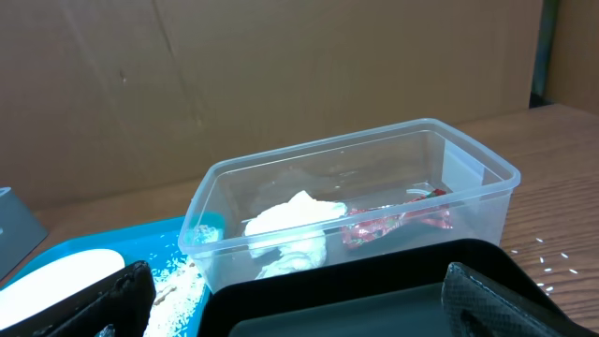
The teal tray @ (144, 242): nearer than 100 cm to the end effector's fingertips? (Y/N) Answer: Y
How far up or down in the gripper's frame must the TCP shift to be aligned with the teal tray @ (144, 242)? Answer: down by 22.2 cm
